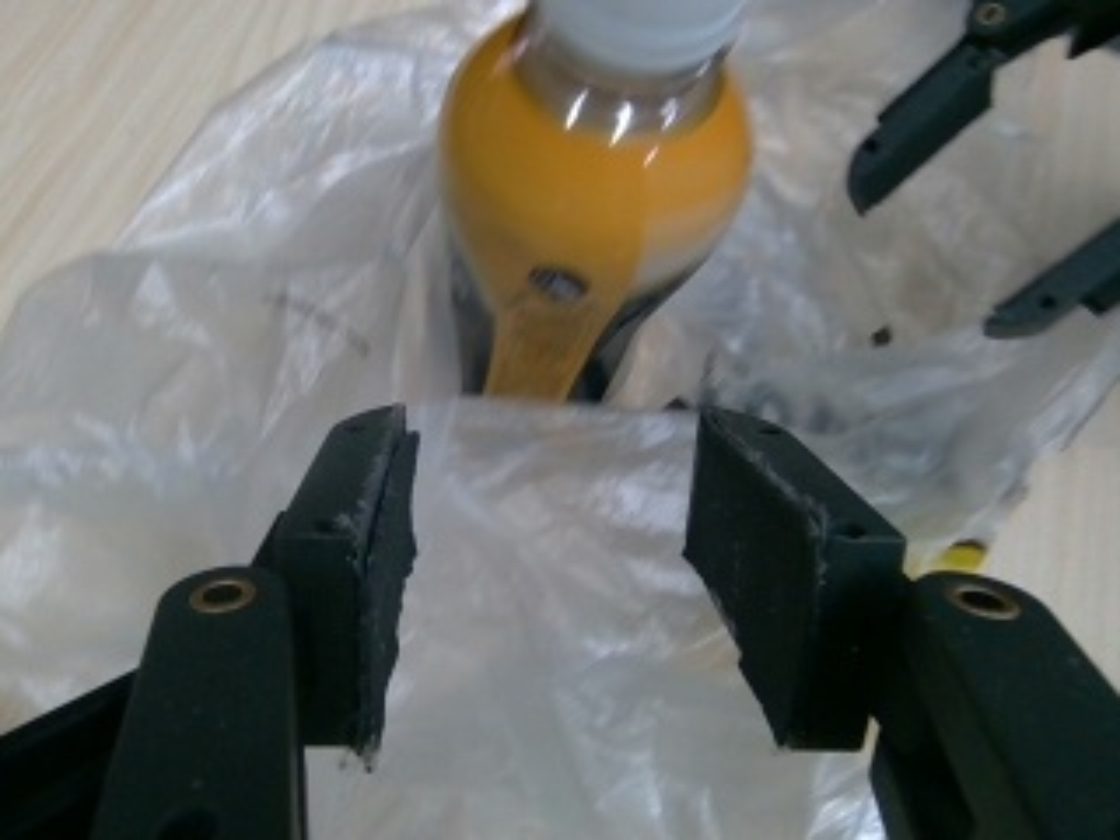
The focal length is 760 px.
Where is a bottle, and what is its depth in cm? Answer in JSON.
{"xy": [596, 148], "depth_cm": 12.1}
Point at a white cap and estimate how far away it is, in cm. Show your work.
Pixel: (642, 36)
Opposite edges: (554, 36), (733, 36)
Size in the image = 733 - 554 = 179 px
Actual size ~ 2.6 cm
Distance = focal length * actual size / size in the image = 760 * 2.6 / 179 = 11.0 cm
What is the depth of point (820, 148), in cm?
30.4
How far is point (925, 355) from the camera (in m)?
0.22
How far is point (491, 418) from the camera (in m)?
0.17
